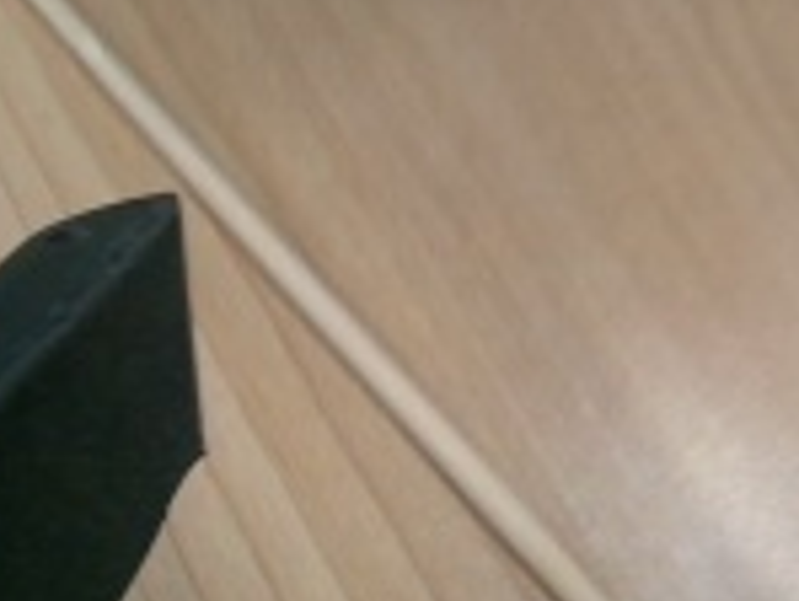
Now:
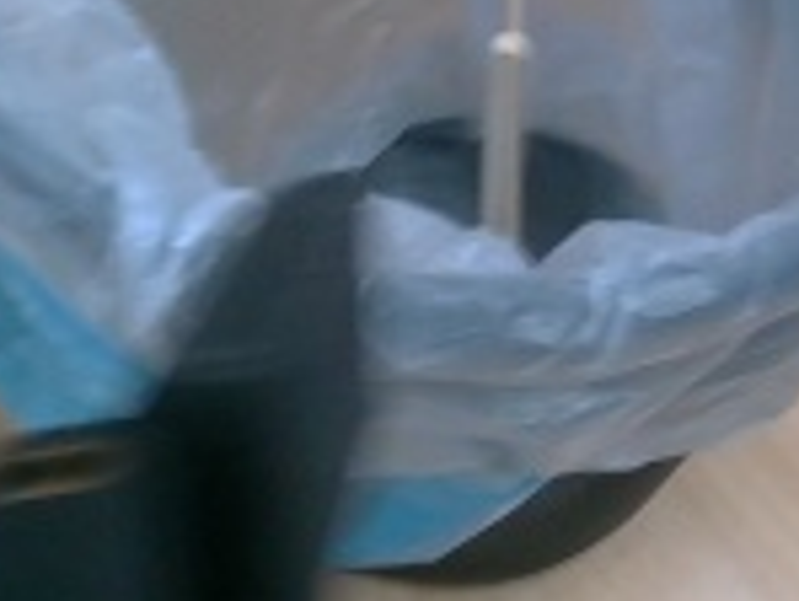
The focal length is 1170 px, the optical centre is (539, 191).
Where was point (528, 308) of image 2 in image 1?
out of view
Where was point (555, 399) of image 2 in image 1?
out of view
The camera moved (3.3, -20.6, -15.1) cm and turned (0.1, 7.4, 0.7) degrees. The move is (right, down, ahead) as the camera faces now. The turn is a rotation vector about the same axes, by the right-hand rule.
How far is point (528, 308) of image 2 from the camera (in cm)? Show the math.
Match in image 1: out of view, so can't triangulate
Estimated depth: about 15.7 cm
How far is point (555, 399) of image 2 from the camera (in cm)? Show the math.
Match in image 1: out of view, so can't triangulate
Estimated depth: about 17.5 cm
